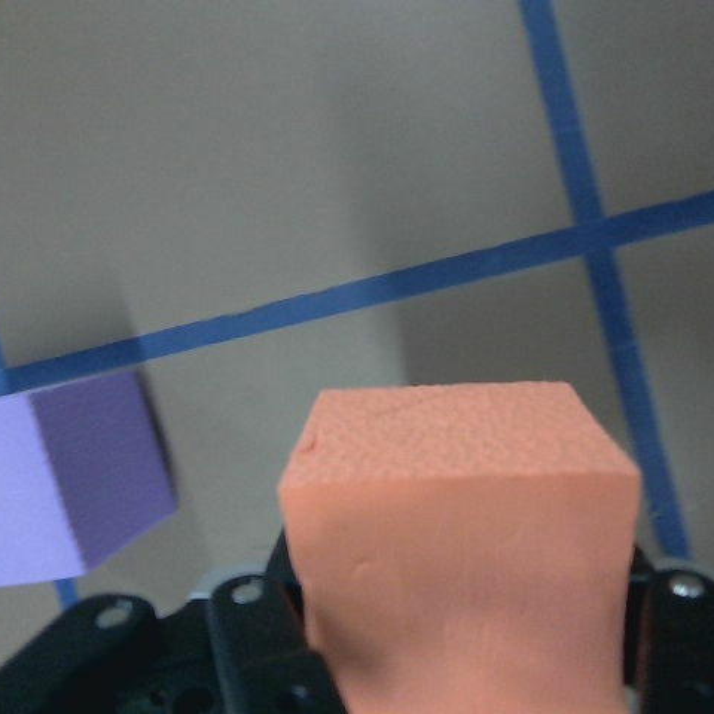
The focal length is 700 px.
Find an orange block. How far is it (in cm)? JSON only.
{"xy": [461, 516], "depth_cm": 11.0}
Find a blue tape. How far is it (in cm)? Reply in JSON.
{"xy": [610, 296], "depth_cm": 22.7}
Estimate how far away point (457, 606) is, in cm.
11.5
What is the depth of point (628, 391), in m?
0.230
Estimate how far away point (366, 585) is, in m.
0.115
